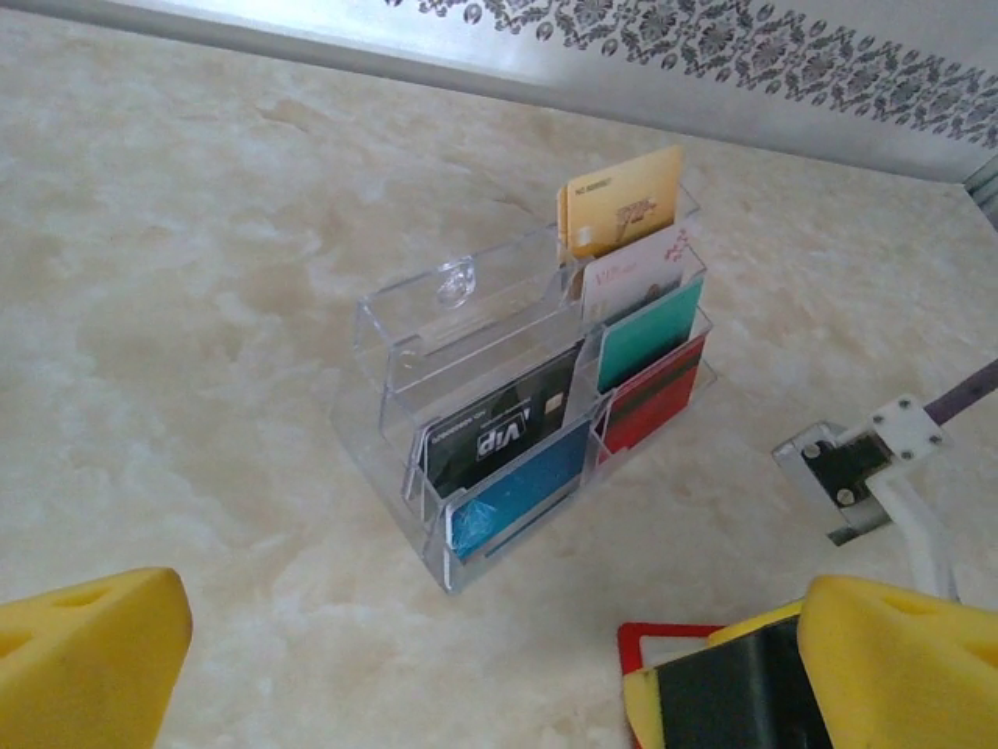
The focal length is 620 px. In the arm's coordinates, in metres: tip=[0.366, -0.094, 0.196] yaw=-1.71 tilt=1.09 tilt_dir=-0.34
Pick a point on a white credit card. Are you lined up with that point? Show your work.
White credit card: pixel (643, 272)
Spot straight below the gripper: (325, 717)
Offset right in the image ≈ 0.115 m
Offset up in the image ≈ 0.195 m
Image right, in the arm's axes = (cos(yaw), sin(yaw)) = (cos(-1.71), sin(-1.71)) = (-0.139, -0.990)
Image up, in the arm's axes = (-sin(yaw), cos(yaw)) = (0.990, -0.139)
Move = offset right × image right + offset up × image up = 0.115 × (-0.139, -0.990) + 0.195 × (0.990, -0.139) = (0.177, -0.141) m
New position = tip + move = (0.366, -0.094) + (0.177, -0.141) = (0.543, -0.235) m
Distance to move = √(0.177² + (-0.141)²) = 0.226 m
Lined up (within 0.02 m)? 0.226 ≥ 0.02, so no
